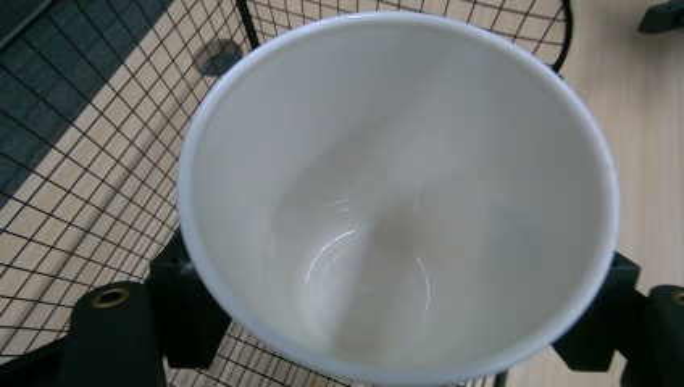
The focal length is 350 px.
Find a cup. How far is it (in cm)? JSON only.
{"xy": [404, 186], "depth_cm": 10.9}
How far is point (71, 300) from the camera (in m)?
0.245
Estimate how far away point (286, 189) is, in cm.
9.7
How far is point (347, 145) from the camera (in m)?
0.098
